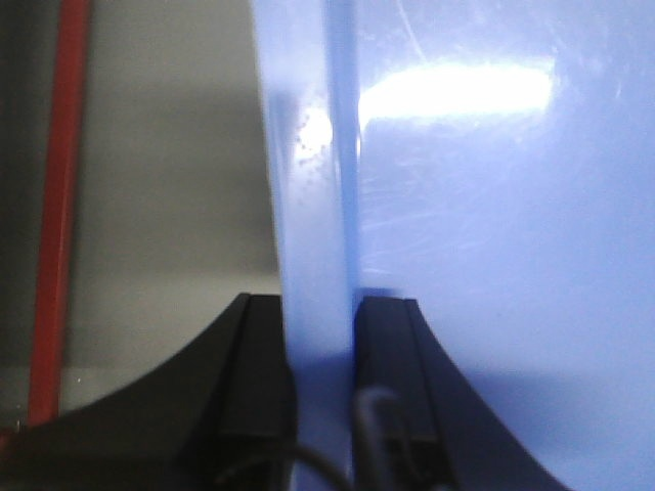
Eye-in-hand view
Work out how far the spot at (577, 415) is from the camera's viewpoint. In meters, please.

0.144 m.

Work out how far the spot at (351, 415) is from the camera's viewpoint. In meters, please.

0.094 m.

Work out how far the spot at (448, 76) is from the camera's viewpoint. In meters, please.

0.125 m.

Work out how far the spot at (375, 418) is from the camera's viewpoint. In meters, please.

0.076 m.

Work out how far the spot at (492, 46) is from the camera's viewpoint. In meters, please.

0.124 m.

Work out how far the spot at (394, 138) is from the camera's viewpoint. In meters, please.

0.129 m.

